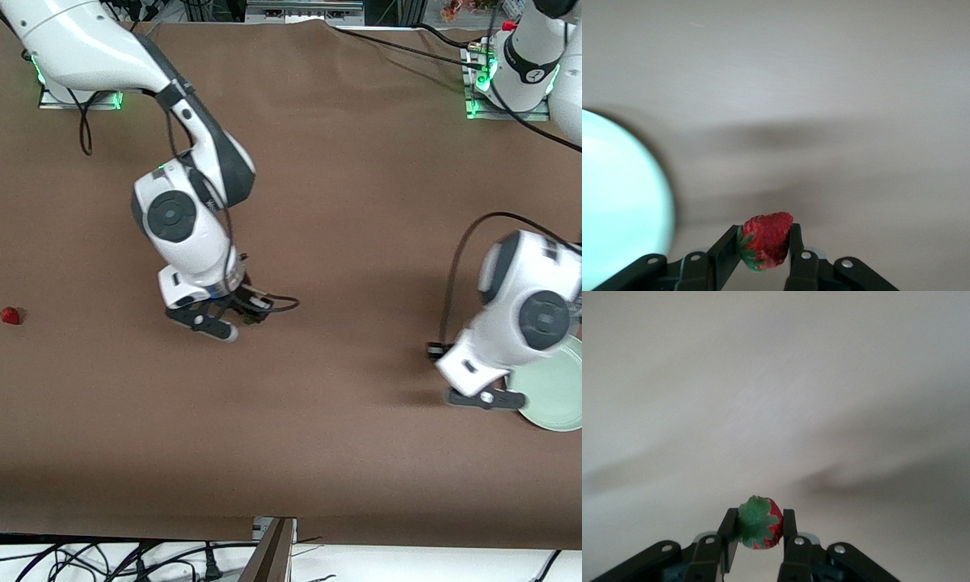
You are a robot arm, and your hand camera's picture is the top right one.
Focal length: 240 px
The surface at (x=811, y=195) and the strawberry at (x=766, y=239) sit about 0.125 m from each other.
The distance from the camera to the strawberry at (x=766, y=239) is 0.133 m.
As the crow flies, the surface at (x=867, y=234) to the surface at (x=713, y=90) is 0.225 m.
